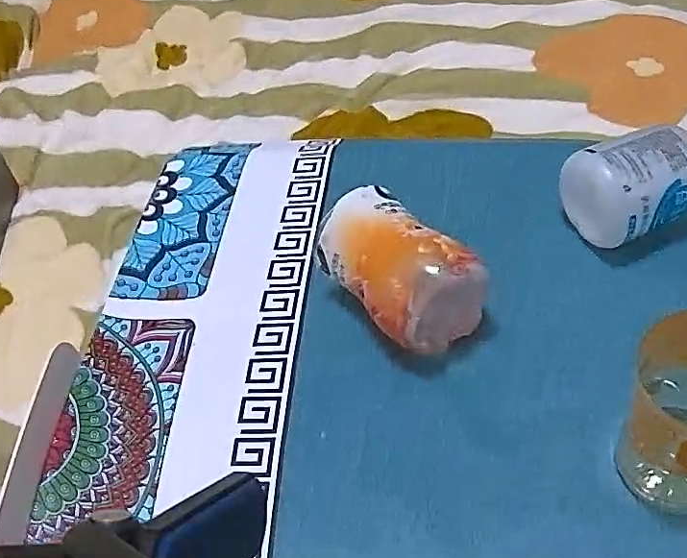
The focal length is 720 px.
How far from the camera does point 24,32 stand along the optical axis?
3.959 ft

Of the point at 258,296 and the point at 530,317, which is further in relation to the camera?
the point at 258,296

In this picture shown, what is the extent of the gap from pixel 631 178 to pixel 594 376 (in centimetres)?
11.4

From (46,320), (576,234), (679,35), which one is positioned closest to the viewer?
(576,234)

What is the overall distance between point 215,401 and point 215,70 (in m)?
0.741

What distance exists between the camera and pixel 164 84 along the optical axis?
1011 millimetres

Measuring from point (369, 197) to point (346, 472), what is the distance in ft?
0.475

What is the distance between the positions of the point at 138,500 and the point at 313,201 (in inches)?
8.95

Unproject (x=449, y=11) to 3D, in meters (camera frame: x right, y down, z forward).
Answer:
(0.143, -0.398, 1.005)

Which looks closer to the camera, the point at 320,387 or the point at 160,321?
the point at 320,387

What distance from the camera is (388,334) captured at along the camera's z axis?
1.212ft

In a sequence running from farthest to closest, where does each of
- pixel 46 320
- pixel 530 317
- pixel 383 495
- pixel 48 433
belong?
pixel 46 320
pixel 530 317
pixel 48 433
pixel 383 495

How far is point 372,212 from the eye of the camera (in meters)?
0.378

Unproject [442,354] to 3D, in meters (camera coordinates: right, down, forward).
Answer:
(0.052, 0.040, 0.379)

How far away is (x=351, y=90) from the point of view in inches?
36.11

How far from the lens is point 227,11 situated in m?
1.111

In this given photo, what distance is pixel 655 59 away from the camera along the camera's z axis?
875mm

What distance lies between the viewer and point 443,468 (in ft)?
1.095

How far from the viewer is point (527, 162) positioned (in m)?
0.478

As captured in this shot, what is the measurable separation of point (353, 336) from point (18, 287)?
50.2 centimetres

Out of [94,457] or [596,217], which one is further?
[596,217]

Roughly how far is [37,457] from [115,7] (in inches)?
41.11

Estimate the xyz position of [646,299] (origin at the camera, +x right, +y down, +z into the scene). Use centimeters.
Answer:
(17.1, 1.1, 38.3)
